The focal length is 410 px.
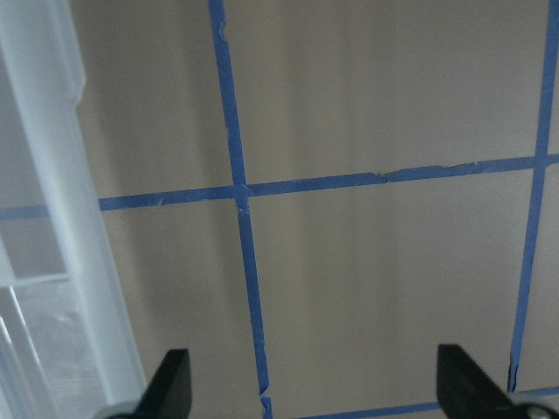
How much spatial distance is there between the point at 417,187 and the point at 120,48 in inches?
9.52

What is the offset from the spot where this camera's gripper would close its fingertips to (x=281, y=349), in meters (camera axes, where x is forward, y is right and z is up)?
(0.209, -0.011, -0.070)

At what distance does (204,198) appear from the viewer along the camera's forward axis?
318 mm

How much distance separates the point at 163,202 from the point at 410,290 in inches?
8.72

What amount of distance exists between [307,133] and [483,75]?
0.14 m

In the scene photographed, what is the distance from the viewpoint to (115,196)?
0.31 metres

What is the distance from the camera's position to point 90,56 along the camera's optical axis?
0.916 ft

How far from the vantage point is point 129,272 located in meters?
0.34

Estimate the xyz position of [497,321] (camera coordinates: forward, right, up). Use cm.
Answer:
(37.2, 19.8, -10.3)

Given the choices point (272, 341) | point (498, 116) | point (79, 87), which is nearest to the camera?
point (79, 87)

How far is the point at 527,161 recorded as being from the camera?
1.058ft

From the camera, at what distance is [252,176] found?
31.4 cm

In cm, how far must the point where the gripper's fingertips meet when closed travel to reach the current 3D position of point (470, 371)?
5.9

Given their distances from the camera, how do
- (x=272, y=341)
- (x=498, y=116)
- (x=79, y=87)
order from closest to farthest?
1. (x=79, y=87)
2. (x=498, y=116)
3. (x=272, y=341)

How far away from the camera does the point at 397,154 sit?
314mm

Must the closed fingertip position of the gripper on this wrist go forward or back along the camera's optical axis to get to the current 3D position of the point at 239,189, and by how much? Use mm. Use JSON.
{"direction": "forward", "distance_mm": 157}

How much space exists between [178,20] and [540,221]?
326mm

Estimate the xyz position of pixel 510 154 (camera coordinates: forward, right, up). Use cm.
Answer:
(32.0, 18.1, 4.3)

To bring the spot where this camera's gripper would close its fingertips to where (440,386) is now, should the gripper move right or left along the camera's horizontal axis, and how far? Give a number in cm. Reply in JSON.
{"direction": "right", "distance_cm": 4.4}

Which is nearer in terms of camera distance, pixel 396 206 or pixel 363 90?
pixel 363 90

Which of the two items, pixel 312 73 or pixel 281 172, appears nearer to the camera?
pixel 312 73

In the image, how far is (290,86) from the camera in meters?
0.29

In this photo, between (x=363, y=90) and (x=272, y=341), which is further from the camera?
(x=272, y=341)

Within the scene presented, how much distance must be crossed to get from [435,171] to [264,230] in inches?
5.66

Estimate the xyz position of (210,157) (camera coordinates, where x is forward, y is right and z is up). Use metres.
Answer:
(0.307, -0.053, 0.039)

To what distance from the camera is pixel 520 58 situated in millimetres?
296

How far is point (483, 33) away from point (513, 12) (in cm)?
2.4
